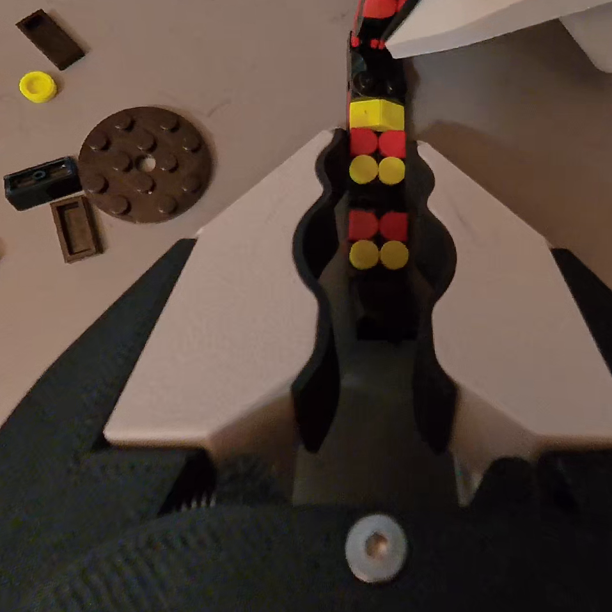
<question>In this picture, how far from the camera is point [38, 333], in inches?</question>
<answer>approximately 5.6in</answer>
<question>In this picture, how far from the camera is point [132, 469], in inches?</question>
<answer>approximately 2.8in</answer>
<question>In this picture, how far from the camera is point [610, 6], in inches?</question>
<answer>approximately 4.1in</answer>
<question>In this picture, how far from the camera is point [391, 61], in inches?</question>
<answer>approximately 5.4in</answer>
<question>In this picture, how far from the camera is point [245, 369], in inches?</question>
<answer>approximately 3.1in</answer>
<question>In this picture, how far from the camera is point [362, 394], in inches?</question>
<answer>approximately 5.8in</answer>
